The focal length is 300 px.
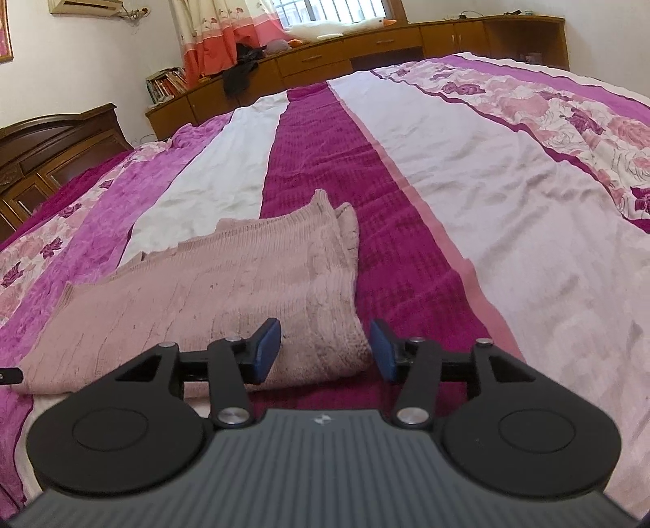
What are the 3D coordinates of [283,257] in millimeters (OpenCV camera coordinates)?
(-38, 3, 285)

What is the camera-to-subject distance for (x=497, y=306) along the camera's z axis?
15.5 cm

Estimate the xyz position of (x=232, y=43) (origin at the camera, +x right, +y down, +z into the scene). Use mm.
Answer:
(-710, -1634, 1861)

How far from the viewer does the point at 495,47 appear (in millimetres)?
1552

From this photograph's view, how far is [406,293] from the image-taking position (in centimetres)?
19.6

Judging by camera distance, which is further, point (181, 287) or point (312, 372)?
point (181, 287)

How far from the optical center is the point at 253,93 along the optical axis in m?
2.033

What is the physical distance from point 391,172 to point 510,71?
729 mm

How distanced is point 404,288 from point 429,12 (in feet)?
9.778

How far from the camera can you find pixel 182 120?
2100mm

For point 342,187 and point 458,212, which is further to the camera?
point 342,187

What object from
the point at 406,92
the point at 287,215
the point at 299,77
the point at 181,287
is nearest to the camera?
the point at 181,287

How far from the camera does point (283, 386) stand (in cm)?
16.4

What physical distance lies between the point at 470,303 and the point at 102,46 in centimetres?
275.9

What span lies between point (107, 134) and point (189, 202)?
158.6cm

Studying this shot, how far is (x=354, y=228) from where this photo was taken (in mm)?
273

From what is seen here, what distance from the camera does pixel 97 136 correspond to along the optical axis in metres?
1.353

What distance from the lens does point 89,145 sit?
1274mm

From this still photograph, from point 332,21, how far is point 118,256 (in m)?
2.552

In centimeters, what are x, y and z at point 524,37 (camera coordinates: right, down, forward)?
(141.6, -152.5, 136.3)

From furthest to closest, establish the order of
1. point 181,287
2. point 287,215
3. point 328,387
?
point 287,215 → point 181,287 → point 328,387

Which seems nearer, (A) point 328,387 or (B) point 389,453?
(B) point 389,453

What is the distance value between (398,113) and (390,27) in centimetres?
194.9
